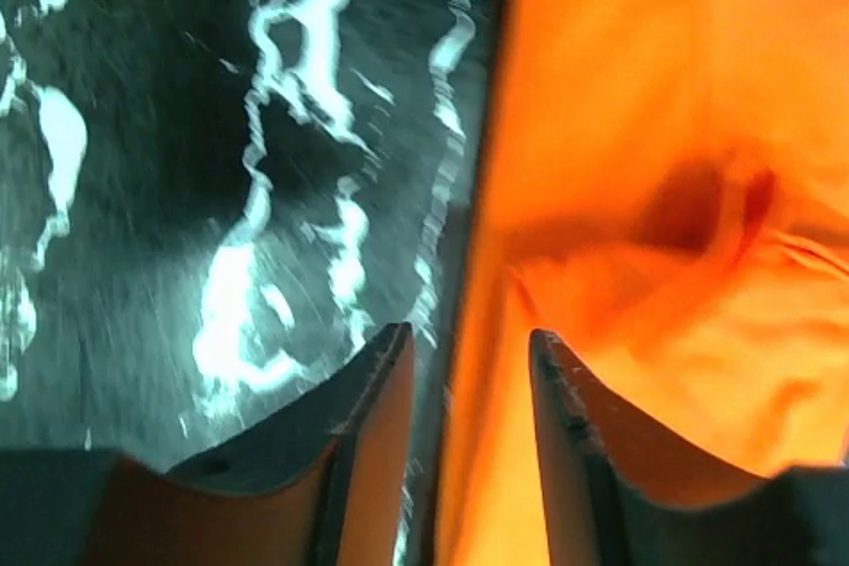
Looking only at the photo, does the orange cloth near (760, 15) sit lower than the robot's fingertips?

no

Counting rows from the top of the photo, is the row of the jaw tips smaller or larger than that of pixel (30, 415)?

smaller

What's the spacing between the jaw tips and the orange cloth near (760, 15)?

14.0 cm

